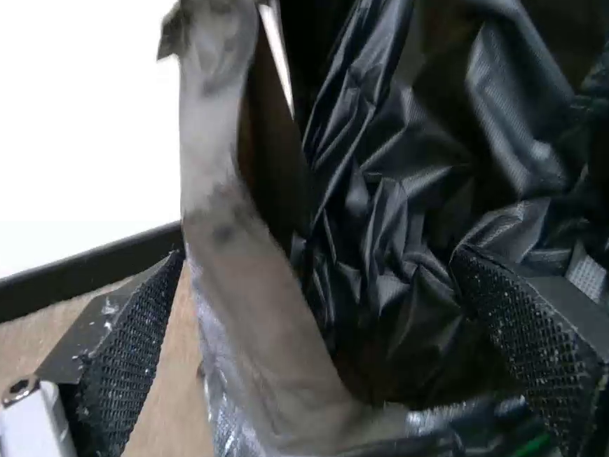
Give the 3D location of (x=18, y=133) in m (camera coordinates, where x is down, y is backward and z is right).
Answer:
(-0.077, -0.352, -0.309)

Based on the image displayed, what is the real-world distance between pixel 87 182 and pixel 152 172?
77 mm

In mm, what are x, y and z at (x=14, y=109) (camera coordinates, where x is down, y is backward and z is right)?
(-93, -339, -303)

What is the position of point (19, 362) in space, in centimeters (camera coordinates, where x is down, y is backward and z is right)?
(12.7, -41.1, -35.9)

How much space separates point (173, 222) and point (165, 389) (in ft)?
0.641

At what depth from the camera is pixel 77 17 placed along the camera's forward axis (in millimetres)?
324

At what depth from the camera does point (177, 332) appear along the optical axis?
434 mm

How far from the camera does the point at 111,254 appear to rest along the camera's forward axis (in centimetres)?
48.3

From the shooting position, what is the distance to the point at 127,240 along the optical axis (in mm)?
484

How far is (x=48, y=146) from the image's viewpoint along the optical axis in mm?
371

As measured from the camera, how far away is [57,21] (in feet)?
1.046

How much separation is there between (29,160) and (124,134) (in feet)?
0.340

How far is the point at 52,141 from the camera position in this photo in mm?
370

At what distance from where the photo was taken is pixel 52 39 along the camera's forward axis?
32.4cm

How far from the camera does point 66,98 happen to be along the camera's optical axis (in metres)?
0.354

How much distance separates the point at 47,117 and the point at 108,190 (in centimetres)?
9.3
